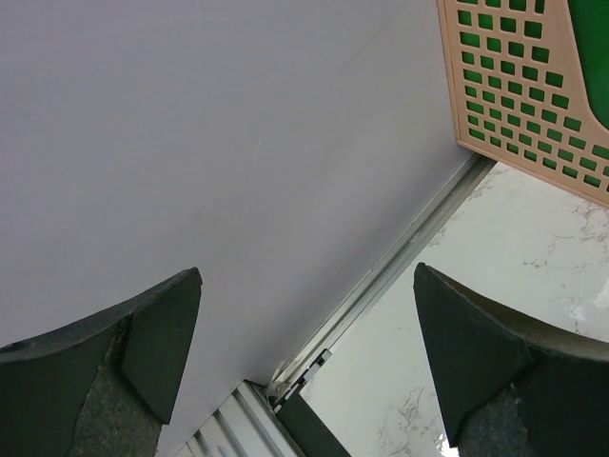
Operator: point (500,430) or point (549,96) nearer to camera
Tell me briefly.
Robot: Pretty sure it's point (500,430).
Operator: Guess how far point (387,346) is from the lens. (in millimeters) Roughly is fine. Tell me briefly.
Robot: About 377 millimetres from the camera.
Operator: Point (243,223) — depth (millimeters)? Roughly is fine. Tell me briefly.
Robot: Around 308 millimetres.
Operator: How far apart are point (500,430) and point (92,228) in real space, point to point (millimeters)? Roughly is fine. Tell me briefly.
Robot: Best guess: 237 millimetres.
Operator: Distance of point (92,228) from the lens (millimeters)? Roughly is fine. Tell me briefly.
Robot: The depth is 232 millimetres.
